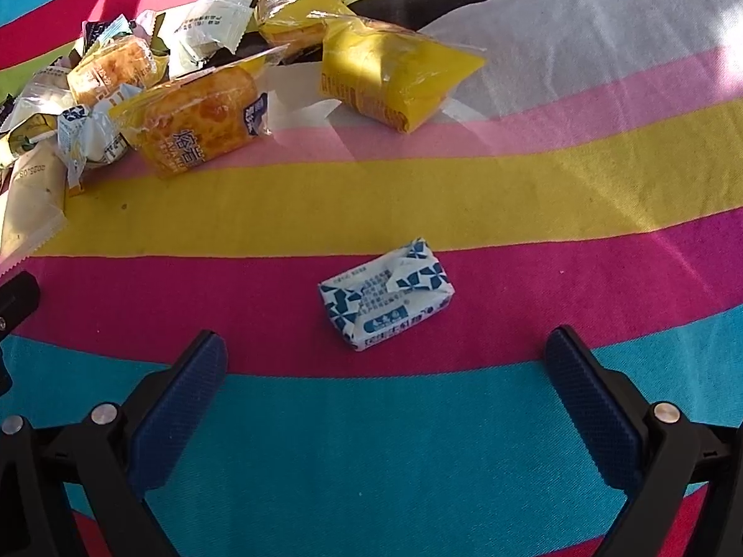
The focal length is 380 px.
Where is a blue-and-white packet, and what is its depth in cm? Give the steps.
Location: (388, 294)
Opposite edges: (331, 321), (443, 270)
Apparent size = √((443 - 331)² + (321 - 270)²) = 123 px
Real size ≈ 3.7 cm
Distance from the camera = focal length × real size / apparent size = 380 × 3.7 / 123 = 11.4 cm
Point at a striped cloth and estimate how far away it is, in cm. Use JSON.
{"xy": [634, 161], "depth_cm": 13.6}
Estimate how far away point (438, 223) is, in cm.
13.5
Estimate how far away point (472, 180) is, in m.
0.15
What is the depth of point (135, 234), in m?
0.14
